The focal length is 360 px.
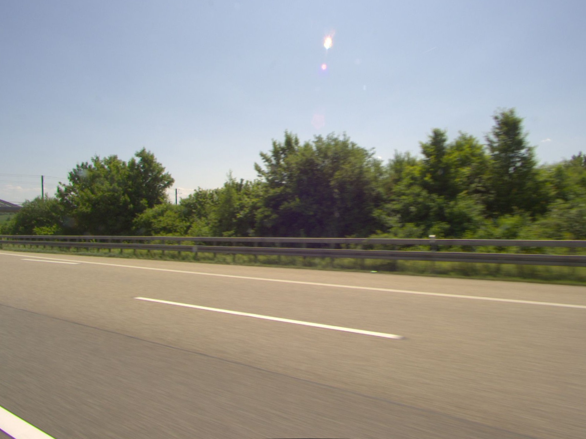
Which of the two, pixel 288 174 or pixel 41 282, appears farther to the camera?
pixel 288 174

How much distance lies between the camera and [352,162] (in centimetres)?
1725

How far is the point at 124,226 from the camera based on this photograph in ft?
93.9

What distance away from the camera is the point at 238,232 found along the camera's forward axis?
21888 millimetres

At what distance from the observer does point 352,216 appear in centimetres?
1786

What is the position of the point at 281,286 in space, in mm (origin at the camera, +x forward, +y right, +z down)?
(9976, -304, 1798)

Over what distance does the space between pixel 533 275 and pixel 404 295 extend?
17.0 feet

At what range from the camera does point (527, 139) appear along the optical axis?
54.3 ft

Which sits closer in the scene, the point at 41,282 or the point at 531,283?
the point at 531,283

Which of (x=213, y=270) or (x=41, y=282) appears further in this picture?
(x=213, y=270)

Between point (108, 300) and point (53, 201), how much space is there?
34.5m

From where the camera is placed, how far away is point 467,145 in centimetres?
2074

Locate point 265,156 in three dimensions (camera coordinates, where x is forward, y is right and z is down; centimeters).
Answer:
(2302, -175, -383)

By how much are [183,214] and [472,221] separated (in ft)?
64.9

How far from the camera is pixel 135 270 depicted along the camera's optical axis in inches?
572

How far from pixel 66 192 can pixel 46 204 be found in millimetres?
4676

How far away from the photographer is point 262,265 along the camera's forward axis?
15.7 metres

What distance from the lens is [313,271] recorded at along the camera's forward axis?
13549mm

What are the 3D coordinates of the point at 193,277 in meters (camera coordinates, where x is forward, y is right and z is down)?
(12.02, -3.31, 1.86)

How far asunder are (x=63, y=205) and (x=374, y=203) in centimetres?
2888

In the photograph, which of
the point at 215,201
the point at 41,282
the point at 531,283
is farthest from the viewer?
the point at 215,201

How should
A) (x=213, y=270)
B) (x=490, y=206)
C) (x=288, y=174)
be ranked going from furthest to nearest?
(x=288, y=174), (x=490, y=206), (x=213, y=270)

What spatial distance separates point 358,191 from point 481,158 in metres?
6.64
